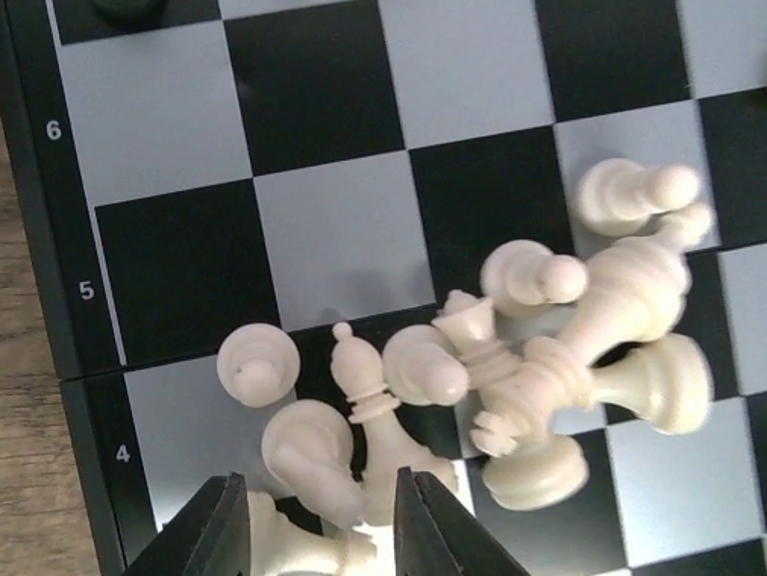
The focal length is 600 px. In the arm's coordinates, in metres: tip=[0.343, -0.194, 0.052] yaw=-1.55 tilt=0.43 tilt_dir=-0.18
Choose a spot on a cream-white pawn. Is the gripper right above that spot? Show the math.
Cream-white pawn: pixel (308, 440)
Where the gripper would land: (321, 500)
Error right in the image ≈ -0.002 m
Error up in the image ≈ 0.008 m
Image right, in the arm's axes = (cos(yaw), sin(yaw)) = (cos(-1.55), sin(-1.55)) = (0.021, -1.000)
Image up, in the arm's axes = (-sin(yaw), cos(yaw)) = (1.000, 0.021)
Move = error right × image right + error up × image up = -0.002 × (0.021, -1.000) + 0.008 × (1.000, 0.021) = (0.008, 0.002) m
Goal = tip + move = (0.343, -0.194) + (0.008, 0.002) = (0.351, -0.192) m
Distance to move = √(0.008² + 0.002²) = 0.008 m
Lined up (within 0.02 m)? 0.008 < 0.02, so yes
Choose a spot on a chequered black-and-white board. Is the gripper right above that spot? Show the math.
Chequered black-and-white board: pixel (305, 155)
Where the gripper would land: (321, 500)
Error right in the image ≈ -0.001 m
Error up in the image ≈ 0.062 m
Image right, in the arm's axes = (cos(yaw), sin(yaw)) = (cos(-1.55), sin(-1.55)) = (0.021, -1.000)
Image up, in the arm's axes = (-sin(yaw), cos(yaw)) = (1.000, 0.021)
Move = error right × image right + error up × image up = -0.001 × (0.021, -1.000) + 0.062 × (1.000, 0.021) = (0.062, 0.002) m
Goal = tip + move = (0.343, -0.194) + (0.062, 0.002) = (0.405, -0.192) m
Distance to move = √(0.062² + 0.002²) = 0.062 m
Lined up (within 0.02 m)? 0.062 ≥ 0.02, so no
